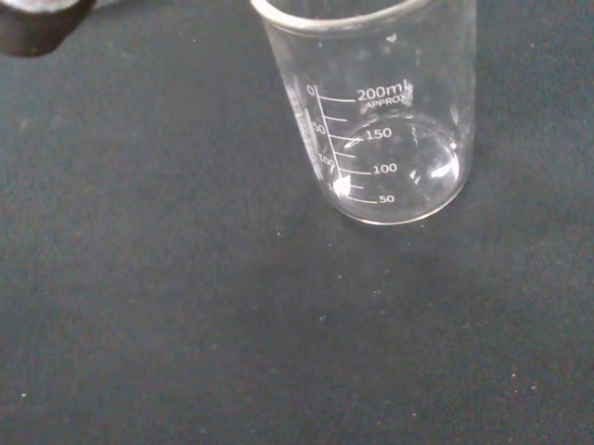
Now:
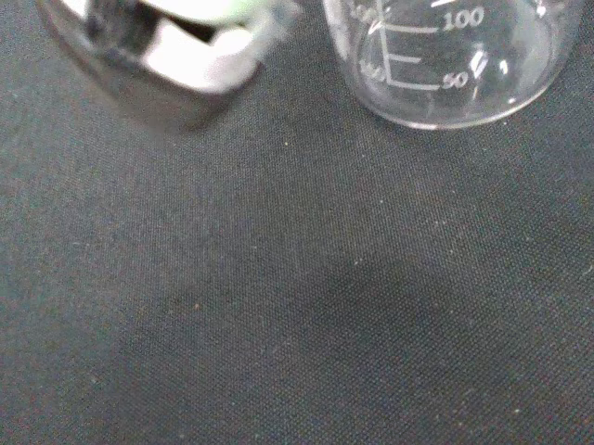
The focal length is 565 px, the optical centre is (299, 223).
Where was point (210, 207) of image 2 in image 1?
[225, 278]
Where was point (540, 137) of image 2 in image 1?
[446, 236]
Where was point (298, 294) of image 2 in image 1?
[282, 339]
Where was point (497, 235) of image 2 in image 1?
[413, 301]
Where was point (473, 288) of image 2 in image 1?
[396, 337]
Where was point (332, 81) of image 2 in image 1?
[312, 190]
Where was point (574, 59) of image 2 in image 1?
[474, 181]
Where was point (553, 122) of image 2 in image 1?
[456, 226]
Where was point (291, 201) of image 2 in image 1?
[280, 275]
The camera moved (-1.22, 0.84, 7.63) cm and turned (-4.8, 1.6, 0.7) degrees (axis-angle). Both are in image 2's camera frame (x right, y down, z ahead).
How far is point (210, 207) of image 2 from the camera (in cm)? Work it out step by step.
Same point in image 1: (225, 278)
Lens distortion: small
With the camera's turn undone = (225, 278) rotated by (4.8, -1.6, -0.7) degrees = (210, 232)
Disparity in y = 232 - 207 = 25 px
Pixels from centre = 232 - 223 = 9 px
Depth = (focal length * move down - pixels from centre * move ahead) / disparity = (565 * 0.84 - 9 * 7.63) / 25 = (474.6 - 68.67) / 25 = 405.93 / 25 = 16.2 cm
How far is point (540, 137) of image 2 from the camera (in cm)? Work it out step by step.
Same point in image 1: (446, 236)
Lens distortion: small
With the camera's turn undone = (446, 236) rotated by (4.8, -1.6, -0.7) degrees = (429, 187)
Disparity in x = 429 - 540 = -111 px
Pixels from centre = 429 - 299 = 130 px
Depth = (focal length * move right - pixels from centre * move ahead) / disparity = (565 * (-1.22) - 130 * 7.63) / (-111) = (-689.3 - 991.9) / (-111) = -1681.2 / (-111) = 15.1 cm
